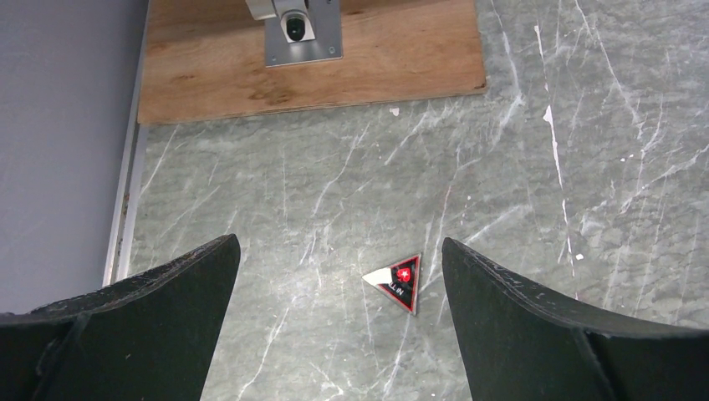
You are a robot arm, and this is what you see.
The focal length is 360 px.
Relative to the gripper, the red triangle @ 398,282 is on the right.
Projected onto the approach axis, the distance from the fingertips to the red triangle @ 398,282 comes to 10cm.
